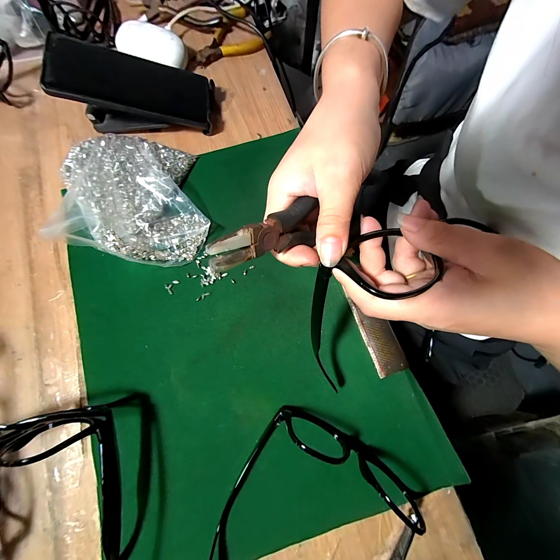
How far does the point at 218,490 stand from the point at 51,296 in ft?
0.88

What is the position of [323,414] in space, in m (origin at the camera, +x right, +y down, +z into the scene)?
(0.043, 0.134, 0.245)

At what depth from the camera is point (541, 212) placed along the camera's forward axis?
0.15 meters

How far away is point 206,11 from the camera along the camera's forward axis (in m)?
0.36

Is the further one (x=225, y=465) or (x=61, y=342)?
(x=61, y=342)

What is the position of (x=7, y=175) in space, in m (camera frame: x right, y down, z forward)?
(-0.342, -0.131, 0.309)

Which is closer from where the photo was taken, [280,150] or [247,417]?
[247,417]

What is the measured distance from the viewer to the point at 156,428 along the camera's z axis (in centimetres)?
24.2

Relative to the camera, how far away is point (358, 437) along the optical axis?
0.785 ft

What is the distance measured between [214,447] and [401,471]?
17.8 centimetres

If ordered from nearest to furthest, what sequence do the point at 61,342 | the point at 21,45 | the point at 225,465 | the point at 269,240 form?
1. the point at 269,240
2. the point at 225,465
3. the point at 61,342
4. the point at 21,45

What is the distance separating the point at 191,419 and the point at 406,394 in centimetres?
21.7

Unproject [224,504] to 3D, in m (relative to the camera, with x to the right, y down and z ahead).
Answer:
(-0.051, 0.206, 0.226)

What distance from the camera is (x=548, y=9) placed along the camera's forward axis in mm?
138

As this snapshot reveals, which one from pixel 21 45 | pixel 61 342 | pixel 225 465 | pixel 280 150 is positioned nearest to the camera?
pixel 225 465

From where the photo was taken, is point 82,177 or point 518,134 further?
point 82,177

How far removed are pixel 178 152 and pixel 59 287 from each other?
20.7 cm

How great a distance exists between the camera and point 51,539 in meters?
0.22

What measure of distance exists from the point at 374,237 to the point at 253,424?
207 mm

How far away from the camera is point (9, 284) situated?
274 mm

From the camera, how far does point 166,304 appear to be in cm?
27.1

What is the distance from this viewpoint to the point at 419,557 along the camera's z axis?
0.22 metres

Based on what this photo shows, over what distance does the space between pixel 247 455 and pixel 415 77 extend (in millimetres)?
1156
